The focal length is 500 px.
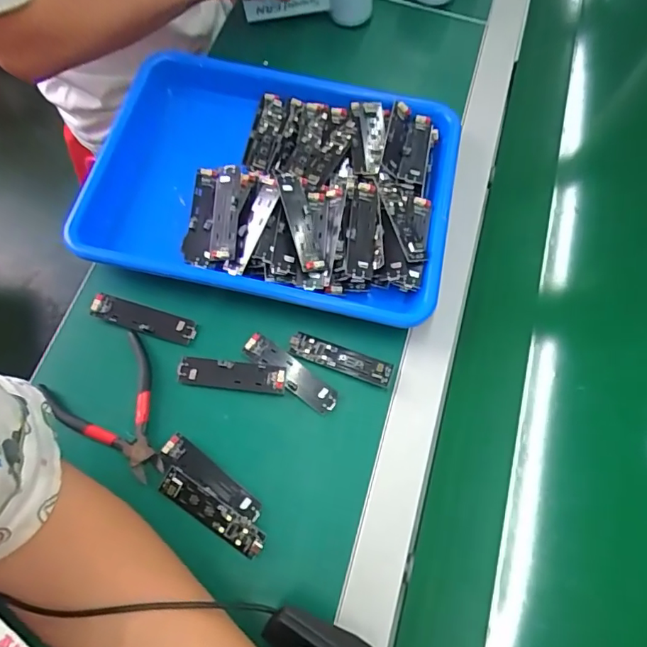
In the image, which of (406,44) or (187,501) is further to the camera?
(406,44)

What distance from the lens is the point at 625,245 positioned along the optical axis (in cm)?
116.8

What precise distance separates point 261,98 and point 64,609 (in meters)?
0.476

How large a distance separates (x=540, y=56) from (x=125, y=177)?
2.363 feet

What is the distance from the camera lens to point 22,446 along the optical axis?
30.1 centimetres

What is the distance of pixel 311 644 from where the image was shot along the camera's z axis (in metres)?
0.316

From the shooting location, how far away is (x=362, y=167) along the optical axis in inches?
19.10

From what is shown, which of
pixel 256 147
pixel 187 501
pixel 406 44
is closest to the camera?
pixel 187 501

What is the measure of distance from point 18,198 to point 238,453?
1.421m

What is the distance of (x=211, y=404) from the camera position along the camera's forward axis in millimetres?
424

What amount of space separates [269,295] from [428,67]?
14.78 inches

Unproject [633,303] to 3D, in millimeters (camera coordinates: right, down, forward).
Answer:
(752, -49, 1224)

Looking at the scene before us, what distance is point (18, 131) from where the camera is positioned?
160.6cm

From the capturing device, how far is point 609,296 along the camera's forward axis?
125.6 cm

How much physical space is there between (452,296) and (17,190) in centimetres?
145.0

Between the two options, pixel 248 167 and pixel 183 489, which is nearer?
pixel 183 489

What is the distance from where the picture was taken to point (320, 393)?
0.430 metres

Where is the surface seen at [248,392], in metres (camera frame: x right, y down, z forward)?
(-0.064, 0.059, 0.429)

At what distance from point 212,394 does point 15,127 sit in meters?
1.625

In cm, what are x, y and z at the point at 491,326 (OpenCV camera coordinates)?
(48.2, 0.9, 144.7)

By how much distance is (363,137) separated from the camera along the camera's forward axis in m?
0.496

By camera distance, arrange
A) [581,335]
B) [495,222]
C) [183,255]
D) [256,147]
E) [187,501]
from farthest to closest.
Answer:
[581,335] → [495,222] → [256,147] → [183,255] → [187,501]

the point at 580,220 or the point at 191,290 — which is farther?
the point at 580,220
